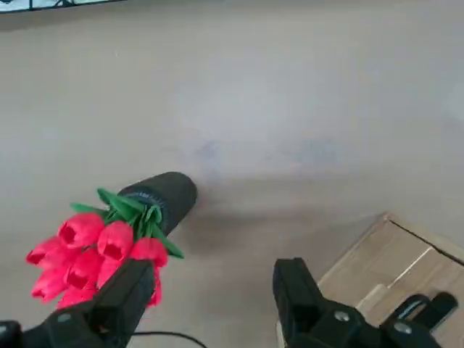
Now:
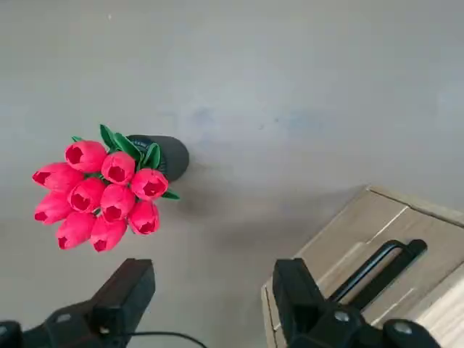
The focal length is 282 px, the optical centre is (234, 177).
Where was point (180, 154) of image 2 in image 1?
[186, 193]
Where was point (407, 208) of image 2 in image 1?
[431, 249]
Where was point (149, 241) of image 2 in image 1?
[160, 277]
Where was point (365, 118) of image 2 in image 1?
[379, 143]
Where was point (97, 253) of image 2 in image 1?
hidden
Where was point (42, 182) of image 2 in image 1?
[36, 262]
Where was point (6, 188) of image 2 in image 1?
[17, 228]
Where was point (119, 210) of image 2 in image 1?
hidden
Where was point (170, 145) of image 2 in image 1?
[174, 187]
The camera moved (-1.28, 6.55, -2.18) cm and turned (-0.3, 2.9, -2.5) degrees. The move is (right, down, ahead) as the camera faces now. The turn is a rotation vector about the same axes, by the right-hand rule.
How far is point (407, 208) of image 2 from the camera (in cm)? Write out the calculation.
Match in image 1: (431, 249)
Lens distortion: small
Without the rotation = (431, 249) rotated by (0.3, -2.9, 2.5) degrees = (407, 253)
Parallax in y = 253 − 208 = 45 px
Pixels from centre = 253 − 177 = 76 px
Depth = (focal length × move down − pixels from centre × move ahead) / parallax = (282 × 6.55 − 76 × (-2.18)) / 45 = (1847.1 − (-165.68)) / 45 = 2012.78 / 45 = 44.7 cm
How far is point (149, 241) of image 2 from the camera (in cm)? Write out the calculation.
Match in image 1: (160, 277)
Lens distortion: small
Without the rotation = (160, 277) rotated by (0.3, -2.9, 2.5) degrees = (140, 273)
Parallax in y = 273 − 241 = 32 px
Pixels from centre = 273 − 177 = 96 px
Depth = (focal length × move down − pixels from centre × move ahead) / parallax = (282 × 6.55 − 96 × (-2.18)) / 32 = (1847.1 − (-209.28)) / 32 = 2056.38 / 32 = 64.3 cm
